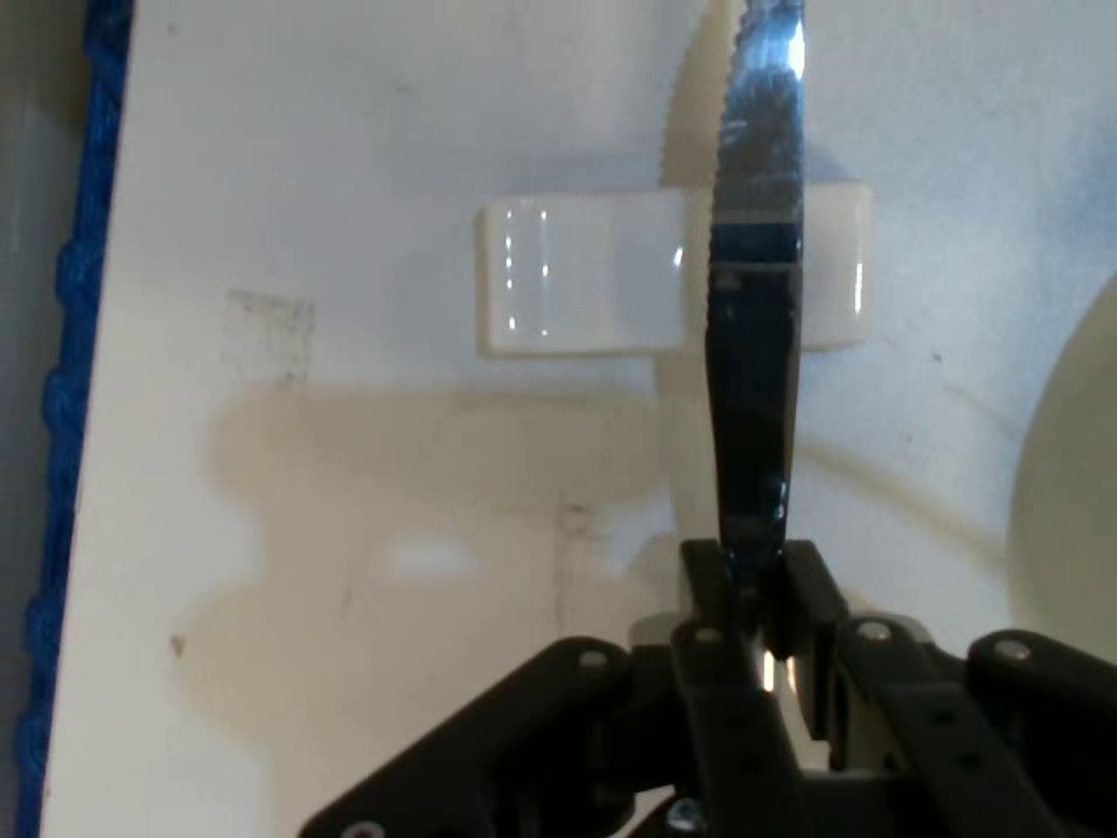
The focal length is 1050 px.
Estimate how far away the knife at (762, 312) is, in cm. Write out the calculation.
Real size ≈ 1.4 cm
Opposite edges: (707, 310), (801, 314)
Size in pixels = √((801 − 707)² + (314 − 310)²) = 94 px
Depth = focal length × real size ÷ size in pixels = 1050 × 1.4 ÷ 94 = 15.6 cm
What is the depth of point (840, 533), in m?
0.22
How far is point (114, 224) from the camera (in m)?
0.23
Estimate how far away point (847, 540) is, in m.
0.22
